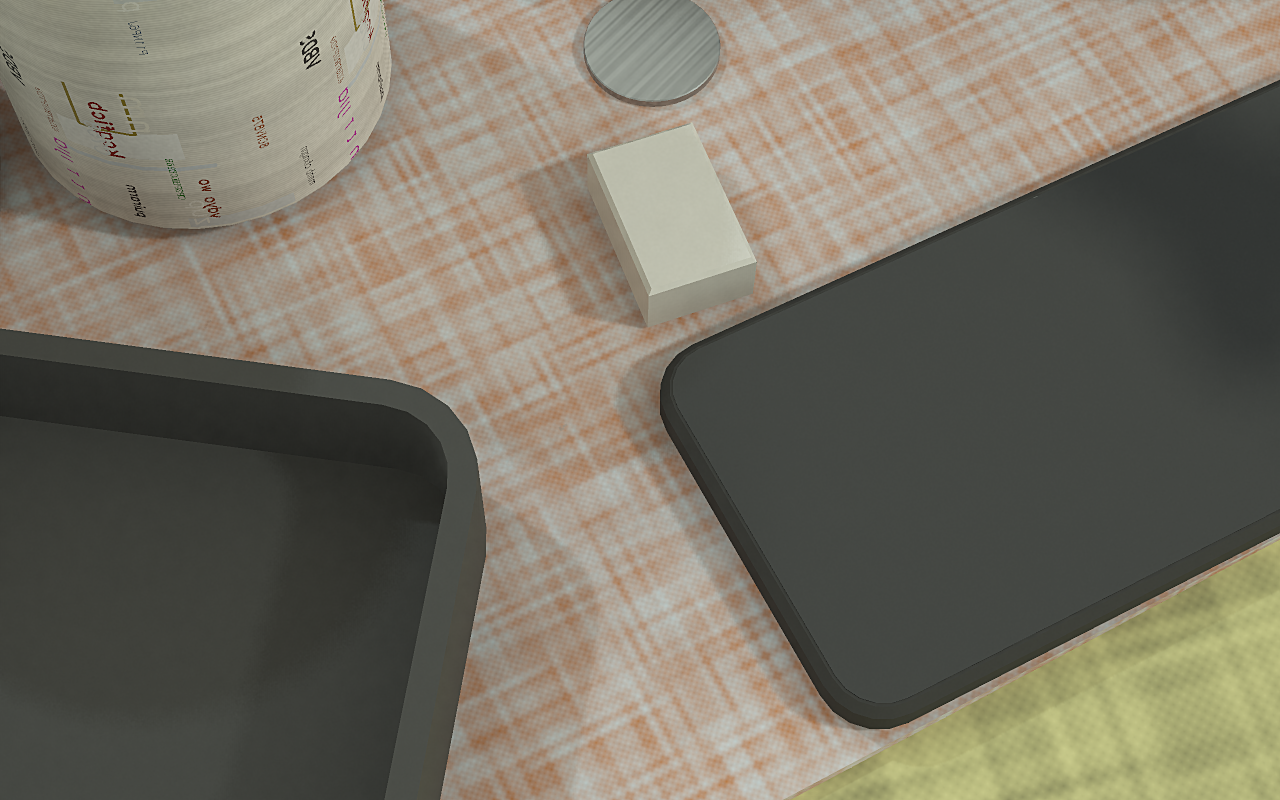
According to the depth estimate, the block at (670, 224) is 13.6 inches from the camera.
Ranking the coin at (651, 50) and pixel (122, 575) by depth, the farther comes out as the coin at (651, 50).
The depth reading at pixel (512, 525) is 13.1 inches.
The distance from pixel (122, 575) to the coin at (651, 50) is 5.3 inches.
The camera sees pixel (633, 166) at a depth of 13.8 inches.
